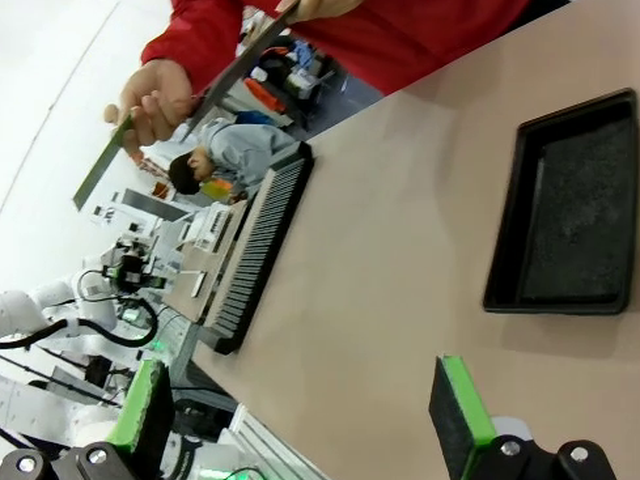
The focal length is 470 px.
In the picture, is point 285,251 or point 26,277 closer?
point 285,251

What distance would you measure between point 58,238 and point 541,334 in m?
5.331

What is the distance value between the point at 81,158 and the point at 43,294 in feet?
11.696

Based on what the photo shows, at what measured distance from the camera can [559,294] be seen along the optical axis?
0.333m

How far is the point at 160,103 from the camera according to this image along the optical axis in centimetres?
53.6

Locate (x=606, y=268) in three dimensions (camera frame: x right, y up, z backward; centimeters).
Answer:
(21.2, -2.1, -30.3)

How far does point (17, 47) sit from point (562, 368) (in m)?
6.079

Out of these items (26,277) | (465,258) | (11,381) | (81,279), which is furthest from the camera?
(26,277)

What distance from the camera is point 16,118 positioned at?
448.4cm

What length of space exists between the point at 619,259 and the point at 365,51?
562 millimetres

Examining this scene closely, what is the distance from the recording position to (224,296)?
1.069 metres

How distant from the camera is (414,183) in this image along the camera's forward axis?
61.8 centimetres

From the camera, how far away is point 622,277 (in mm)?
285

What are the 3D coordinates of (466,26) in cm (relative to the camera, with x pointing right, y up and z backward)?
(22.5, 31.9, -63.7)

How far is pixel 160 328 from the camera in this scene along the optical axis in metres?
2.582

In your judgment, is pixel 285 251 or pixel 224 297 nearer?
pixel 285 251

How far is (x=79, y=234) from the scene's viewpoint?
15.777 feet

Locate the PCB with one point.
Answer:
[104,166]
